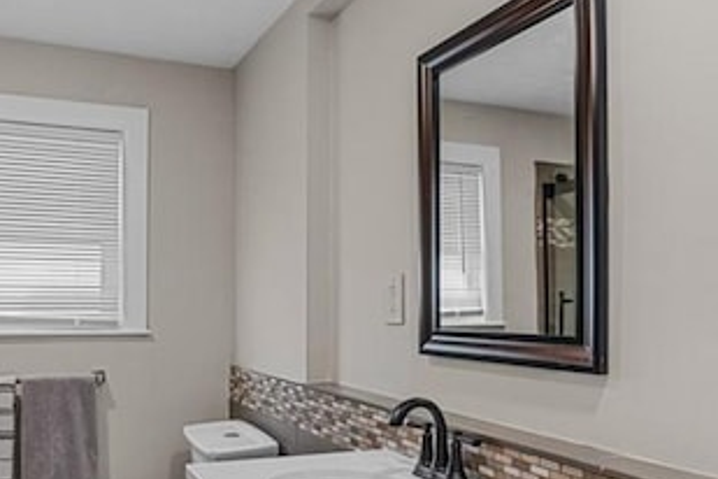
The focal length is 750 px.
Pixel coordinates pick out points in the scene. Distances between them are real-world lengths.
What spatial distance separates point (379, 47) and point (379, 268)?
0.63 meters

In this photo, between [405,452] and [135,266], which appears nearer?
[405,452]

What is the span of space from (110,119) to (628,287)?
7.72ft

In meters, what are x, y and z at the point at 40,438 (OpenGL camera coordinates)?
(-1.21, -0.76, -2.74)

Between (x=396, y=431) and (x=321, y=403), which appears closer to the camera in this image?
(x=396, y=431)

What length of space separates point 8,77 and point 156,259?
881mm

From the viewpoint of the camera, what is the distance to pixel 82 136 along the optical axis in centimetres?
303

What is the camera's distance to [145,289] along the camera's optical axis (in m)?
3.06

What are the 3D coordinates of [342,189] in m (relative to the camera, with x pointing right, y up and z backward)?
(-0.05, 0.15, -2.38)

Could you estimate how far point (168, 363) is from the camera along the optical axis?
10.1ft

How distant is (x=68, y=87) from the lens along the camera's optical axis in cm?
301

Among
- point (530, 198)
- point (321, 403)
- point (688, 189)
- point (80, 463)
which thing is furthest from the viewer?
point (80, 463)

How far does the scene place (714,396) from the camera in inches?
44.6

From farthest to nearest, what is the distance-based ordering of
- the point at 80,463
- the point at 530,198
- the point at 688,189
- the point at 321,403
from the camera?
the point at 80,463 → the point at 321,403 → the point at 530,198 → the point at 688,189

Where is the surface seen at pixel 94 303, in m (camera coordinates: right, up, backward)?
(-1.07, -0.26, -2.99)

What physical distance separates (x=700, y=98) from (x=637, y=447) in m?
0.57

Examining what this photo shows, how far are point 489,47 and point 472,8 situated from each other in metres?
0.14

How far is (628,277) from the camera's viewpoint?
1313 millimetres

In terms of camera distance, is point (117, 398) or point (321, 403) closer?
point (321, 403)

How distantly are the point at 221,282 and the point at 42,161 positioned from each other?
2.80 feet

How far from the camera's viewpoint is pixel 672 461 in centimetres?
119

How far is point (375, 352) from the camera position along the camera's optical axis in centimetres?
215

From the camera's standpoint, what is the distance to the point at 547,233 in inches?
59.9
